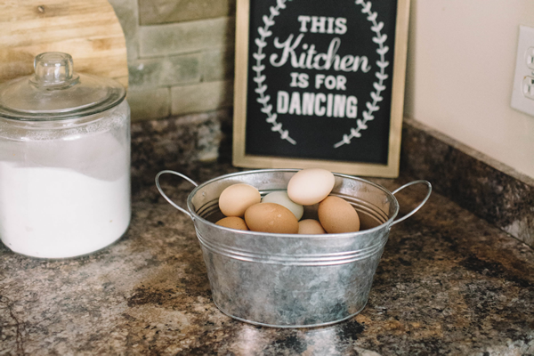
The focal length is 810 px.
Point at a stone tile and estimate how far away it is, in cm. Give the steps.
Position in the image: (186, 36)
Edges: (139, 44), (234, 30)
Size in pixels = sqrt((234 - 139)^2 + (44 - 30)^2) = 96 px
True size: about 13.7 cm
Distance from the camera = focal length * true size / size in pixels = 810 * 13.7 / 96 = 115.6 cm
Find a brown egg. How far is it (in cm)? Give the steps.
Position in the image: (271, 218)
Edges: (245, 214), (297, 223)
Size in pixels = sqrt((297 - 245)^2 + (223 - 214)^2) = 53 px
True size: about 5.6 cm
Distance from the camera = focal length * true size / size in pixels = 810 * 5.6 / 53 = 85.6 cm
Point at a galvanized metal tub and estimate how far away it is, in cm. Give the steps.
Position in the image: (292, 257)
Edges: (204, 254), (380, 254)
Size in pixels = 380 - 204 = 176 px
True size: about 17.9 cm
Distance from the camera = focal length * true size / size in pixels = 810 * 17.9 / 176 = 82.4 cm
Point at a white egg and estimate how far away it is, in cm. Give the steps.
Position in the image: (311, 186)
Edges: (287, 193), (335, 177)
Size in pixels = sqrt((335 - 287)^2 + (193 - 177)^2) = 51 px
True size: about 5.5 cm
Distance from the camera = focal length * true size / size in pixels = 810 * 5.5 / 51 = 87.4 cm
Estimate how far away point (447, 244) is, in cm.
100.2
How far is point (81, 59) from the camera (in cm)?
105.7
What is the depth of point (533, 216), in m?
0.973
